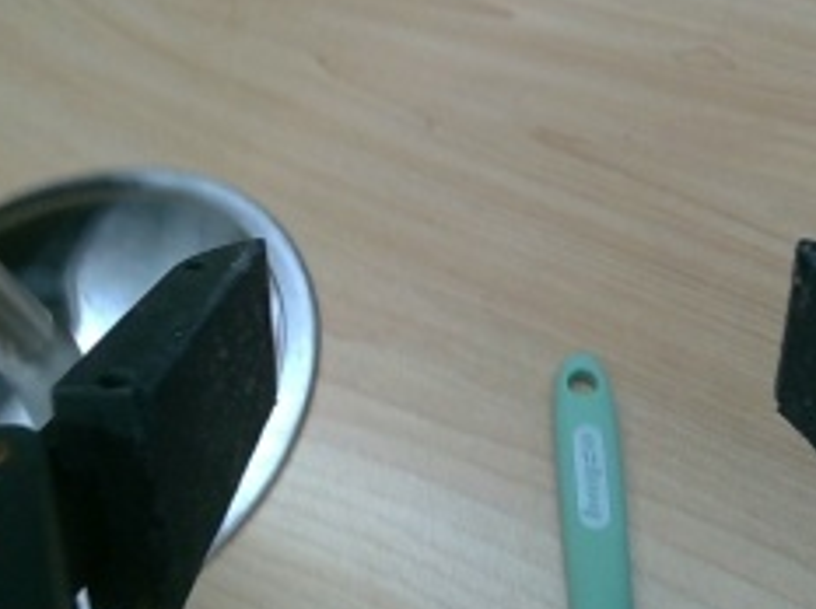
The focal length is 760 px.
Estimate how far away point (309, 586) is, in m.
0.174
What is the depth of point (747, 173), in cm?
23.5
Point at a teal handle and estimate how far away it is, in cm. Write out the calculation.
Pixel: (586, 428)
Edge pixels: (563, 508), (626, 503)
Size in the image = sqrt((626 - 563)^2 + (508 - 503)^2) = 63 px
True size: about 1.4 cm
Distance from the camera = focal length * true size / size in the image = 760 * 1.4 / 63 = 16.9 cm
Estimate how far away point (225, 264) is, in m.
0.092
